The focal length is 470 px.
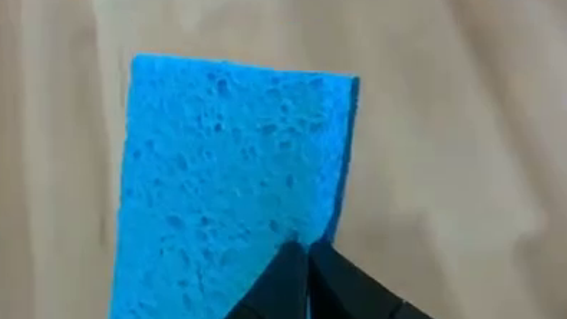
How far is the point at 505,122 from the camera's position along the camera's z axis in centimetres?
20.3

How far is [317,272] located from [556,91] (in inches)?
6.64

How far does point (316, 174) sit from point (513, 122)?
12.7 centimetres

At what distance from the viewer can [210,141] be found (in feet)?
0.399

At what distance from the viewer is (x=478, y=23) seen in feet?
0.720

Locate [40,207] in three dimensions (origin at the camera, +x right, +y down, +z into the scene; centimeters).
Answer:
(-11.8, 2.3, 22.1)

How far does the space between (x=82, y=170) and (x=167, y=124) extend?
4.76 inches

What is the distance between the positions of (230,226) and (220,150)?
0.020 m

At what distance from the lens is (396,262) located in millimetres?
191

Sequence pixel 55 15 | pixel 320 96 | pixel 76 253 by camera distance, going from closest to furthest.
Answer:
pixel 320 96 → pixel 76 253 → pixel 55 15

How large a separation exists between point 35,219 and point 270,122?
6.26 inches

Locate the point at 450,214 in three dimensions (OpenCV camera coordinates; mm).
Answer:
(69, 23, 194)

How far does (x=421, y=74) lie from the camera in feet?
0.708

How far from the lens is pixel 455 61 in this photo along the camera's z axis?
0.215 m

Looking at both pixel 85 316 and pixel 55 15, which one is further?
pixel 55 15

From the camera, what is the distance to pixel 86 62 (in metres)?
0.245

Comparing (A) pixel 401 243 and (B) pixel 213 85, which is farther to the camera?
(A) pixel 401 243

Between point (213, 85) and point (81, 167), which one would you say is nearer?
point (213, 85)

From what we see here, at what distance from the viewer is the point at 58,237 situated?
21.5 centimetres

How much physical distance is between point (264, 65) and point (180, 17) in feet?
0.181

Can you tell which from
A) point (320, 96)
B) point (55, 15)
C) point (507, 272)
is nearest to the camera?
point (320, 96)

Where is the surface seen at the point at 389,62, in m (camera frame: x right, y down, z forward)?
(0.049, -0.044, 0.220)

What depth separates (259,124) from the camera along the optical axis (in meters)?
0.119
